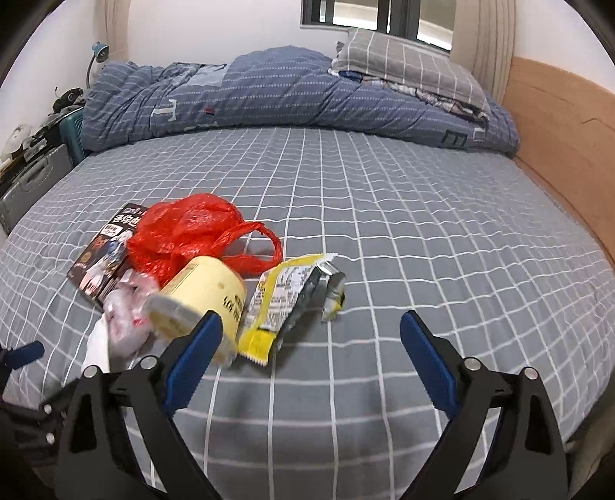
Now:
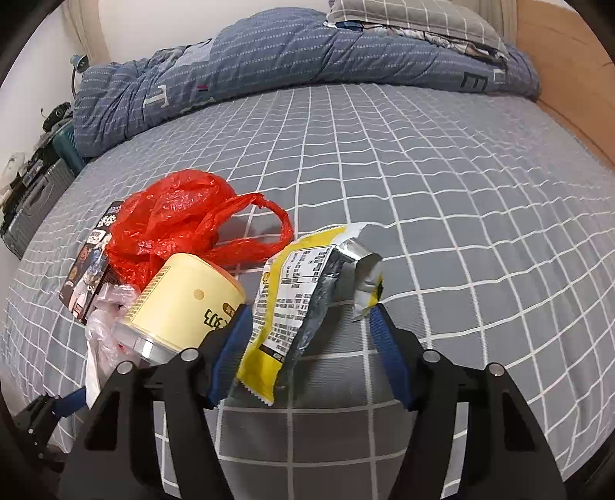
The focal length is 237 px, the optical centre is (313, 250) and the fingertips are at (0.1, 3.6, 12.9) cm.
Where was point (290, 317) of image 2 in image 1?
[283, 308]
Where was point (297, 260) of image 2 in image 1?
[289, 272]
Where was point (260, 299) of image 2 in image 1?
[256, 299]
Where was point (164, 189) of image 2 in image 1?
[191, 206]
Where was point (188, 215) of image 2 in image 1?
[209, 229]
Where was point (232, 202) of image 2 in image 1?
[243, 226]
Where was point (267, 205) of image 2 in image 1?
[267, 232]
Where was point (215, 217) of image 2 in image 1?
[231, 235]
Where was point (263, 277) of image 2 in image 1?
[259, 285]
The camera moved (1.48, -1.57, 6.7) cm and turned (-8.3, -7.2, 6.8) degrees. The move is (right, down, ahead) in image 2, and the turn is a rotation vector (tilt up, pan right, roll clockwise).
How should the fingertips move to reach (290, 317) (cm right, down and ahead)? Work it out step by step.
In image 1: (283, 308)
Lens distortion: small
Corrected for the turn = (283, 308) rotated by (8.3, 7.2, -6.8) degrees = (318, 274)
Parallax in y = 274 − 317 = -43 px
Pixels from centre = 274 − 250 = 24 px
Depth = (focal length × move down − pixels from centre × move ahead) / parallax = (237 × (-1.57) − 24 × 6.7) / (-43) = (-372.09 − 160.8) / (-43) = -532.89 / (-43) = 12.4 cm
Right of the camera = (x − centre x) × depth / focal length = (290 − 313) × 12.4 / 237 = -1.2 cm
Down from the camera = (y − centre y) × depth / focal length = (317 − 250) × 12.4 / 237 = 3.5 cm
Offset = (right, down, depth) − fingertips = (-1.2, 3.5, 12.4) − (0.1, 3.6, 12.9) = (-1.3, -0.1, -0.5) cm
Between the fingers? yes
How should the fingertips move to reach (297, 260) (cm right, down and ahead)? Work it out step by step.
In image 1: (289, 272)
Lens distortion: small
Corrected for the turn = (289, 272) rotated by (8.3, 7.2, -6.8) degrees = (320, 239)
Parallax in x = 320 − 297 = 23 px
Pixels from centre = 320 − 313 = 7 px
Depth = (focal length × move right − pixels from centre × move ahead) / parallax = (237 × 1.48 − 7 × 6.7) / 23 = (350.76 − 46.9) / 23 = 303.86 / 23 = 13.2 cm
Right of the camera = (x − centre x) × depth / focal length = (297 − 313) × 13.2 / 237 = -0.9 cm
Down from the camera = (y − centre y) × depth / focal length = (260 − 250) × 13.2 / 237 = 0.6 cm
Offset = (right, down, depth) − fingertips = (-0.9, 0.6, 13.2) − (0.1, 3.6, 12.9) = (-1.0, -3.0, 0.3) cm
Between the fingers? no
